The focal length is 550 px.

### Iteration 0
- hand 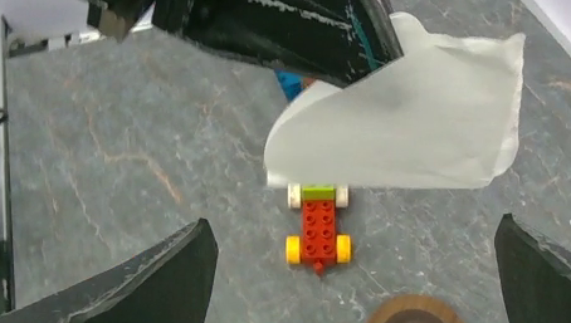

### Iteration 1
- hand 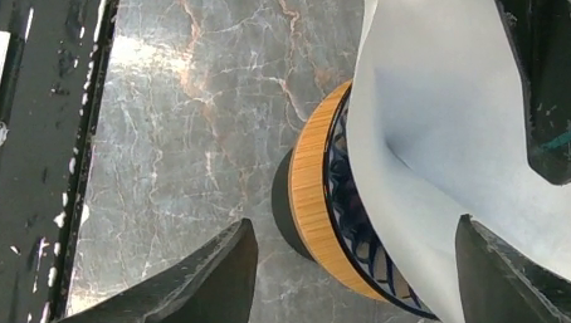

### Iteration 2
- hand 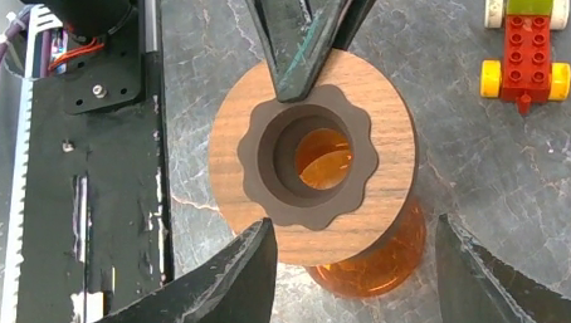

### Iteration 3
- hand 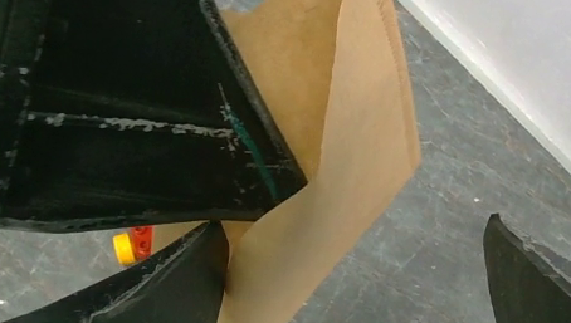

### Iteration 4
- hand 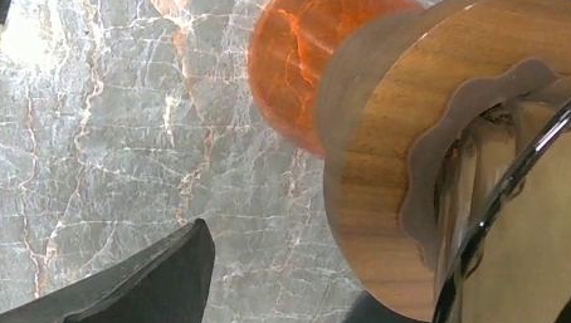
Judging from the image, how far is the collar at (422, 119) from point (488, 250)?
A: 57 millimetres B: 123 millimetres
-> A
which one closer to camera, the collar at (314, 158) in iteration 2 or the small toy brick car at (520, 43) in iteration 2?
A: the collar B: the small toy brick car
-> A
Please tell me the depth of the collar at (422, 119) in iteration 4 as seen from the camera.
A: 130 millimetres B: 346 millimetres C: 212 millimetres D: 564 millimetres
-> A
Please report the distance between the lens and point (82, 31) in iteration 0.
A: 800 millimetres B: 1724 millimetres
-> A
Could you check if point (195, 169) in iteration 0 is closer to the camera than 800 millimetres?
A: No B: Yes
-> B
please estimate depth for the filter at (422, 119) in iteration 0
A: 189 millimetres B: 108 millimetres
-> A
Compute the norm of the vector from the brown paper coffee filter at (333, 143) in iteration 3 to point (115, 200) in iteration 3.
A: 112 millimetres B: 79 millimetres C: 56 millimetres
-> C
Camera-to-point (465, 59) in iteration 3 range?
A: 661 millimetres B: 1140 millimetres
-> A
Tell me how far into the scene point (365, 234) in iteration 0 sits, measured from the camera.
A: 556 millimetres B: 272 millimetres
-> A
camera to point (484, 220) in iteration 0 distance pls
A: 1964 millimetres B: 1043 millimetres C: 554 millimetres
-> C
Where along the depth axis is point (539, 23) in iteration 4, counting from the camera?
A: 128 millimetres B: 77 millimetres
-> A
